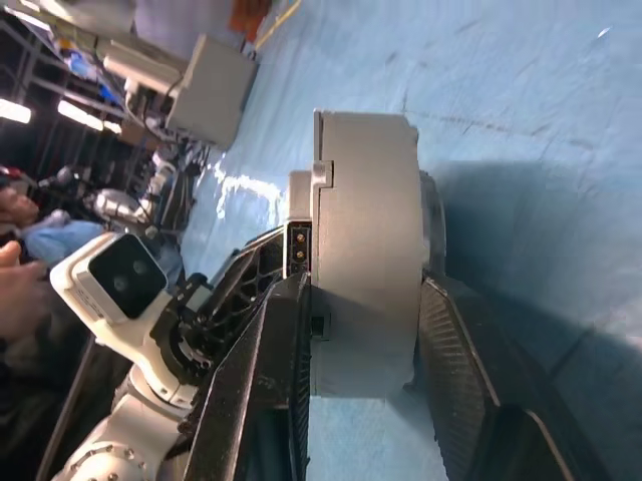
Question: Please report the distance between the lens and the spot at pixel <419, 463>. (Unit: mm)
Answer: Close to 126 millimetres.

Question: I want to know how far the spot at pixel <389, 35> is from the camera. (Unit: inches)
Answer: 10.1 inches.

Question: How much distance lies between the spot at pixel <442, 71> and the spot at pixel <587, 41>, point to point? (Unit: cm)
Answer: approx 7.4 centimetres

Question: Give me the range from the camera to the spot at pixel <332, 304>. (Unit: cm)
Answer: Depth: 8.9 centimetres.

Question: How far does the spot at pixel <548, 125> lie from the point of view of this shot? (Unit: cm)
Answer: Close to 12.4 centimetres.

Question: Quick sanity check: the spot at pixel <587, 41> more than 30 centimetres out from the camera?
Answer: No.

